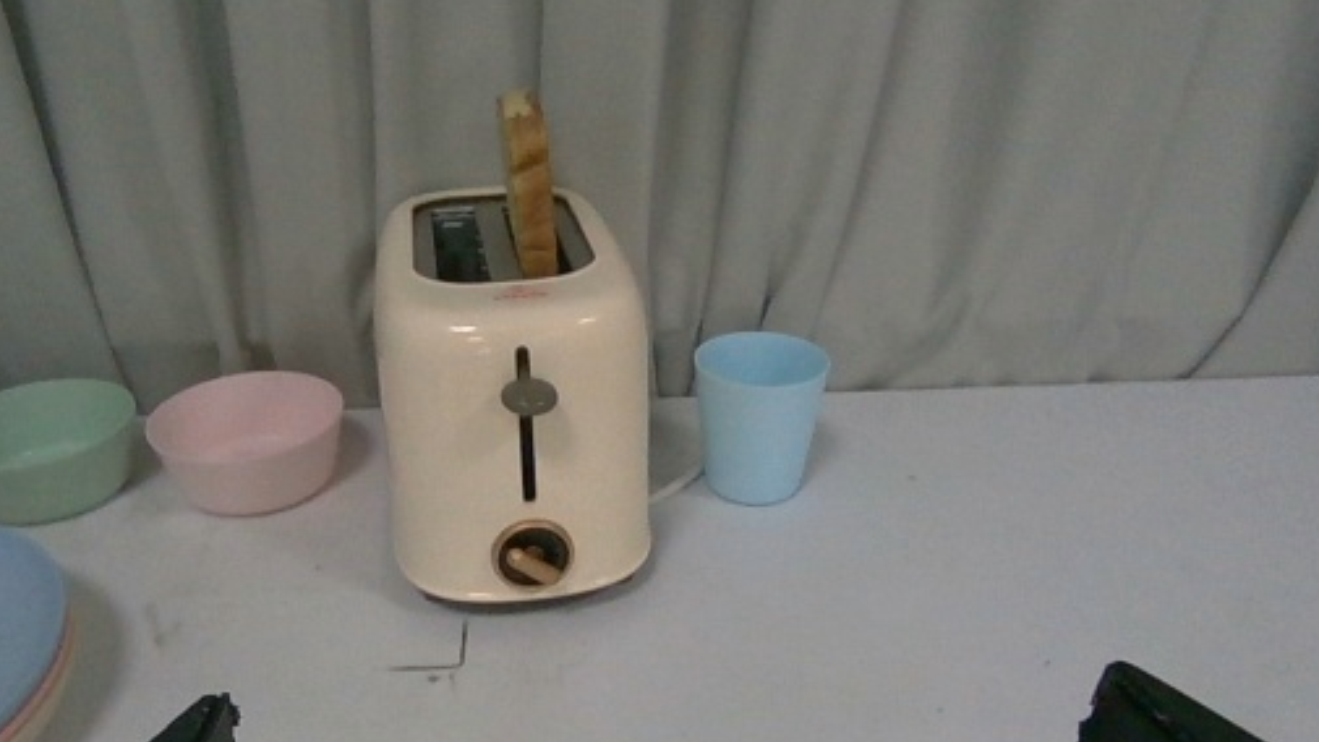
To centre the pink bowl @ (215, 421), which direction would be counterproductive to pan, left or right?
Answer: Right
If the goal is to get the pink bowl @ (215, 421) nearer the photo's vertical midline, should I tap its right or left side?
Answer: Left
